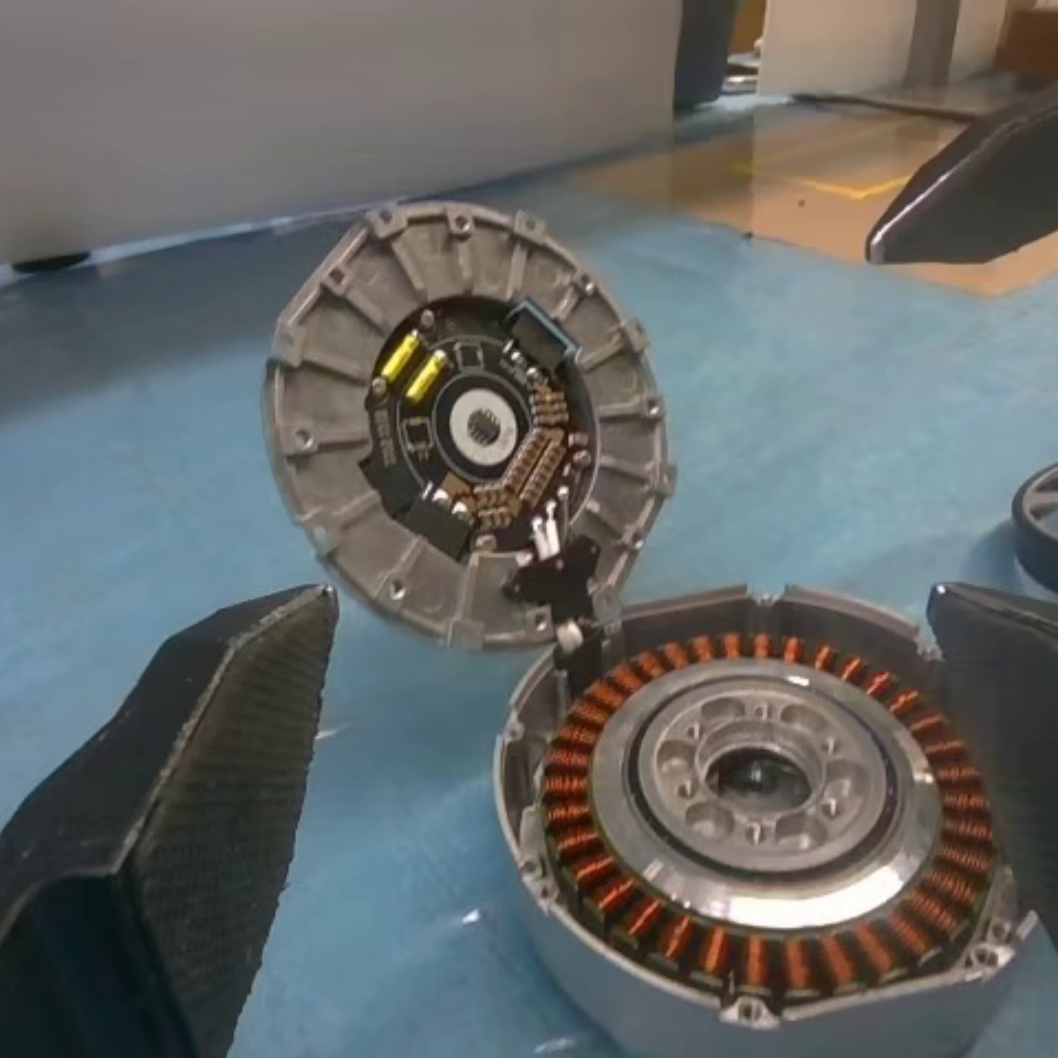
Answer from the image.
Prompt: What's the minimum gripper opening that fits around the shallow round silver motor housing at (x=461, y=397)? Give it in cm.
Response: 8.1 centimeters

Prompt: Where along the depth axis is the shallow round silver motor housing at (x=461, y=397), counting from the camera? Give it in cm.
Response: 16.3 centimeters

